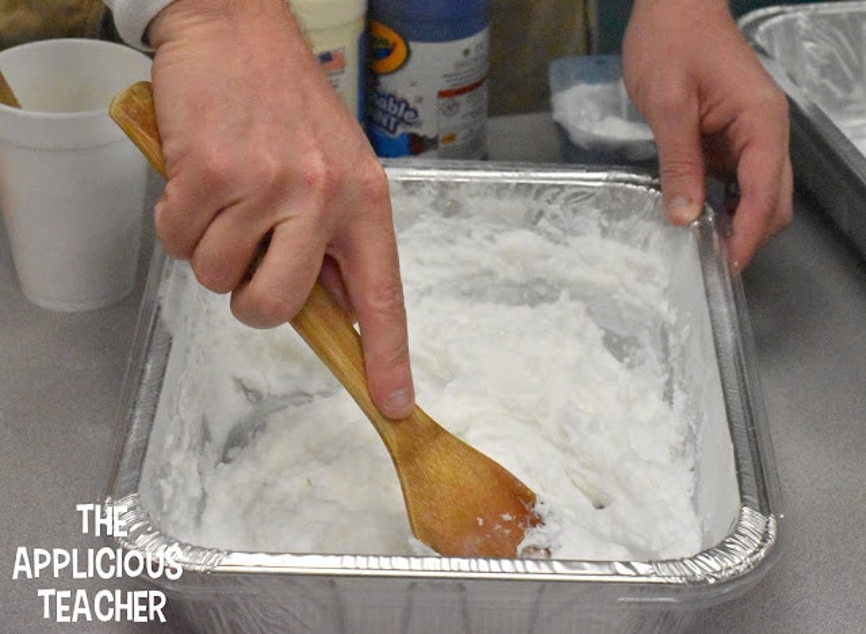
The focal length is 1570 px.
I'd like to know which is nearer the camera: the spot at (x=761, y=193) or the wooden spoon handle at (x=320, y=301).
That's the wooden spoon handle at (x=320, y=301).

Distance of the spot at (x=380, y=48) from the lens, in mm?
Its depth is about 901 millimeters.

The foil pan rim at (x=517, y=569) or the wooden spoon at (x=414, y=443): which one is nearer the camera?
Looks like the foil pan rim.

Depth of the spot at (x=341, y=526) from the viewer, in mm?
Roughly 733 millimeters from the viewpoint.

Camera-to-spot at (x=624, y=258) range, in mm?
That's 839 millimeters.

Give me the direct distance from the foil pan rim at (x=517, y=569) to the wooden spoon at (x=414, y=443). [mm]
About 110 millimeters.

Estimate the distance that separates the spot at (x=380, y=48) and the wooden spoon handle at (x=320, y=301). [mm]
Just about 266 millimeters.

